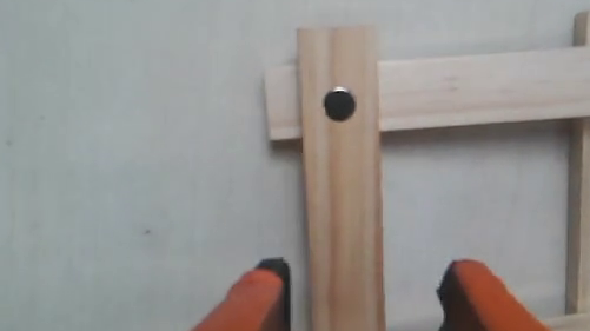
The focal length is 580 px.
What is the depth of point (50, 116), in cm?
13.4
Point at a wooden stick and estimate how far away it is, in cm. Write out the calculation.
Position in the image: (336, 57)
Edge pixels: (308, 243), (380, 240)
Apparent span = √((380 - 308)² + (243 - 240)²) = 72 px
Real span ≈ 1.6 cm
Distance = focal length × real span / apparent span = 580 × 1.6 / 72 = 12.9 cm
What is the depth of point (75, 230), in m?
0.14
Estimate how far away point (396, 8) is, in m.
0.15
